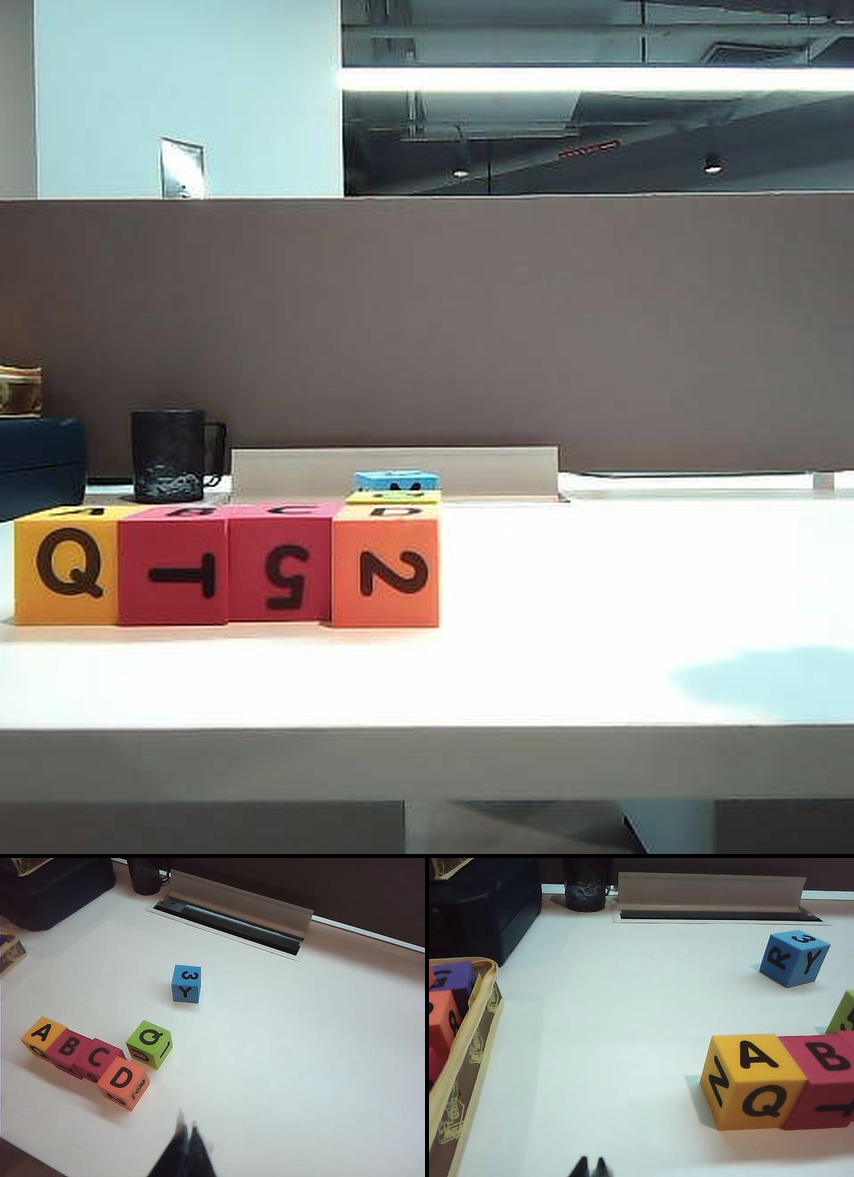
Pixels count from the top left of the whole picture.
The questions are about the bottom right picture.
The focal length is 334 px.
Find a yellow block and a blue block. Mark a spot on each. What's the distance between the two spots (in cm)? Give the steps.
Yellow block: at (754, 1081), depth ≈ 21.9 cm
Blue block: at (794, 957), depth ≈ 40.0 cm
Offset in the image plane ≈ 17.0 cm
Depth offset = 40.0 − 21.9 = 18.1 cm
Straight-line distance = √(offset in the image plane² + depth offset²) = √(17.0² + 18.1²) = 24.8 cm
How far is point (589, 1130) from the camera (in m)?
0.243
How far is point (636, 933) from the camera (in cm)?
54.1
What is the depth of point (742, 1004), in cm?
38.6
